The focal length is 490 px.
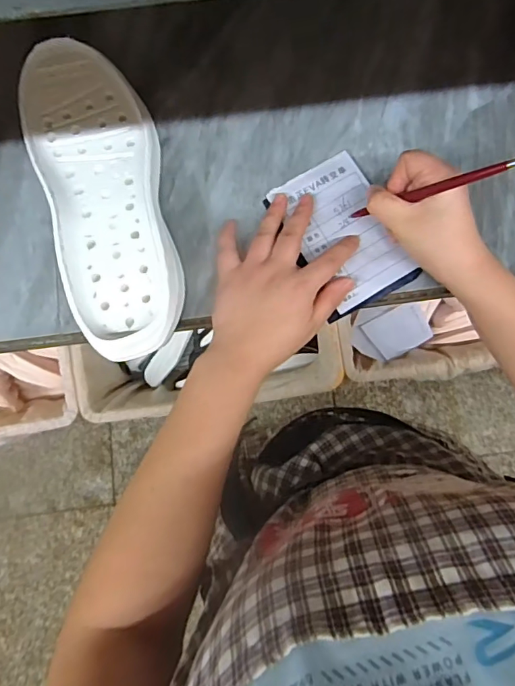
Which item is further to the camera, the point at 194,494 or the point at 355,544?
the point at 194,494

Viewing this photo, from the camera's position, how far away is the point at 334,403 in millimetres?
1367

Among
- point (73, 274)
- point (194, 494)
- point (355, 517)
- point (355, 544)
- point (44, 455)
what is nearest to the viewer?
point (355, 544)

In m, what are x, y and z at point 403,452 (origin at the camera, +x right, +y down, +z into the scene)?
(0.142, 0.105, 0.470)

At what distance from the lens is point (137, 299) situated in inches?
15.65

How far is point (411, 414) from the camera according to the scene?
52.62 inches

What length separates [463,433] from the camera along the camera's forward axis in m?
1.318

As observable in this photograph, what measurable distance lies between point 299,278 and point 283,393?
500 millimetres

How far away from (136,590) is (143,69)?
43.1cm

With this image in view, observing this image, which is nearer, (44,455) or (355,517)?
(355,517)

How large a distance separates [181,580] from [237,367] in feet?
0.476

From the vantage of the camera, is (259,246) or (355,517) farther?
(259,246)

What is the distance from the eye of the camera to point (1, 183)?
17.70 inches

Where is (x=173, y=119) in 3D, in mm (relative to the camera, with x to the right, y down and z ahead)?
(-78, -209, 440)

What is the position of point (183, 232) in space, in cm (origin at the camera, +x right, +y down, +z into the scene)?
(-6.5, -10.0, 43.1)

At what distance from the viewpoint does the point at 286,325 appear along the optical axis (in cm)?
38.4

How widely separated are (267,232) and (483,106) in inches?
9.31

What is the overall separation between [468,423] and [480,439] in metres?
0.049

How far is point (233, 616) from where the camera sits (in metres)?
0.240

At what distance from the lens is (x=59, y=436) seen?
4.772 feet

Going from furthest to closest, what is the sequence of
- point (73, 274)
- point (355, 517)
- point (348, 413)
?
1. point (348, 413)
2. point (73, 274)
3. point (355, 517)

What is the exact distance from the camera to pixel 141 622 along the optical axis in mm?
315

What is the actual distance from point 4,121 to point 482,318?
465 mm
